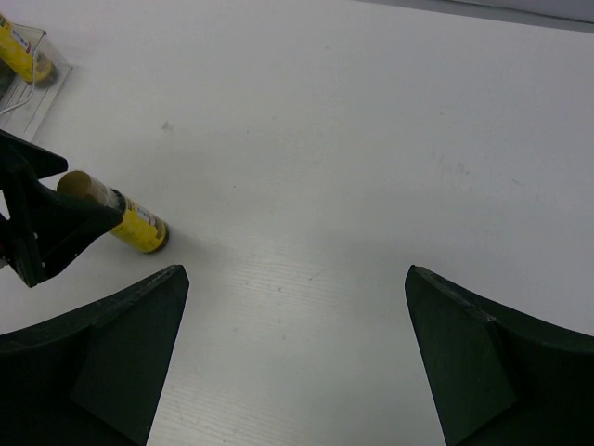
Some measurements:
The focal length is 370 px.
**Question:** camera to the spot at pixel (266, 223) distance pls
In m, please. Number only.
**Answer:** 0.424

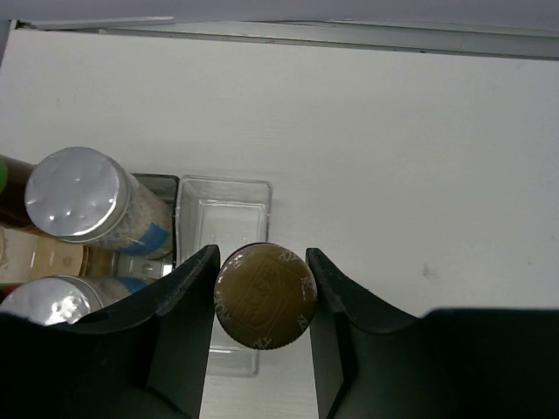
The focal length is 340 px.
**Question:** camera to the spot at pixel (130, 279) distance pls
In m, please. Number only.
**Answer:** 0.293

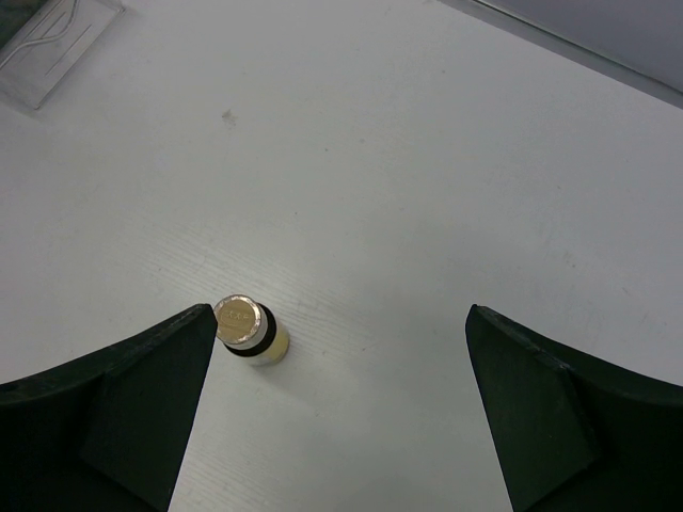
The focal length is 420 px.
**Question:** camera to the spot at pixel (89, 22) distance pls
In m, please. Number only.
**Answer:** 0.454

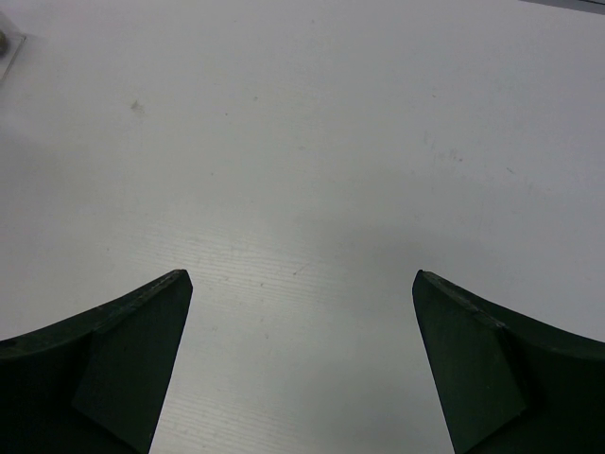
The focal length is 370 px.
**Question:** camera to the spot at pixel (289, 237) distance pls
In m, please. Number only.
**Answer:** 0.392

